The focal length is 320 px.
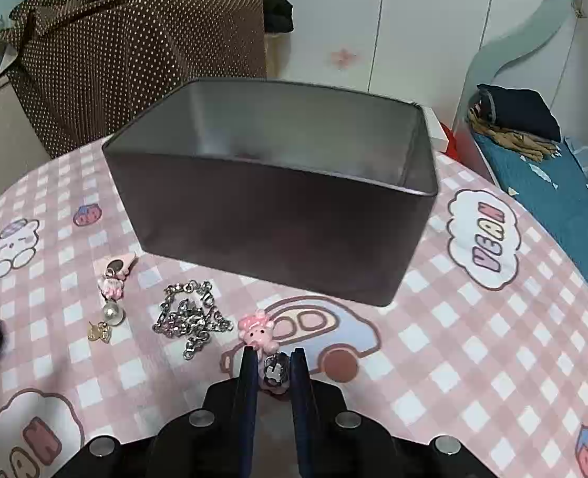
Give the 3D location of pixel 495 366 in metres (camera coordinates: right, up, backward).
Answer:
(0.101, -0.059, -0.129)

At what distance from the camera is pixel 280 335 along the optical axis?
140 mm

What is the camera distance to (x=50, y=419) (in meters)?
0.10

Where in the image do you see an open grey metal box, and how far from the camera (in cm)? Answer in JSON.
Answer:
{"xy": [272, 228], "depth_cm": 13.3}

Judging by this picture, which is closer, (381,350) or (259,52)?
(381,350)

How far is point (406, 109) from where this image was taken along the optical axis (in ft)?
0.55

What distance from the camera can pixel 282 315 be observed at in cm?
14.7

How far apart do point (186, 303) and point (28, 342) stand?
0.10 m

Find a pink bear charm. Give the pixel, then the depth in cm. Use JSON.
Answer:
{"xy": [255, 331], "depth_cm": 13.6}

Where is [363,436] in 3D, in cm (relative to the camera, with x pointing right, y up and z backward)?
(1.8, -4.7, -6.7)

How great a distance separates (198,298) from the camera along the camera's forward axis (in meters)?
0.15

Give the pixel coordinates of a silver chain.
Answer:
(191, 317)

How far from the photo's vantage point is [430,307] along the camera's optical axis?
0.15 meters

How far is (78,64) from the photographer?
0.51m

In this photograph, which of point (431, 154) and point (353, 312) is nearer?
point (431, 154)

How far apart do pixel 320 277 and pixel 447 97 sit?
129.6 centimetres

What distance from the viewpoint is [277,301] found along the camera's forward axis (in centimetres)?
15.3

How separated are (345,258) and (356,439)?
0.08 meters

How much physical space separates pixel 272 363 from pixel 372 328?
1.94 inches

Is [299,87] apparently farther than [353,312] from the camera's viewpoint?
Yes
